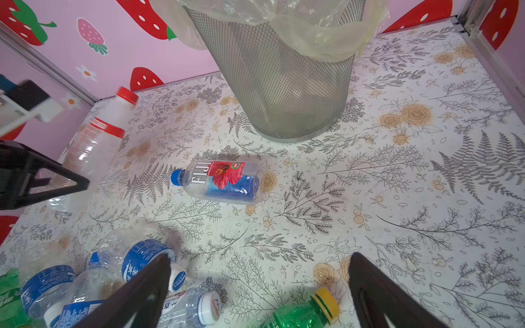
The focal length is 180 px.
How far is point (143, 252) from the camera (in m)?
0.28
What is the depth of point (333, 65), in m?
0.24
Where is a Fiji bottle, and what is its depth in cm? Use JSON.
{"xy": [222, 182], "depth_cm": 29.4}
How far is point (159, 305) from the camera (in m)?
0.09
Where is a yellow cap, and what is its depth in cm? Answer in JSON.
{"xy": [327, 303], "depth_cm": 21.7}
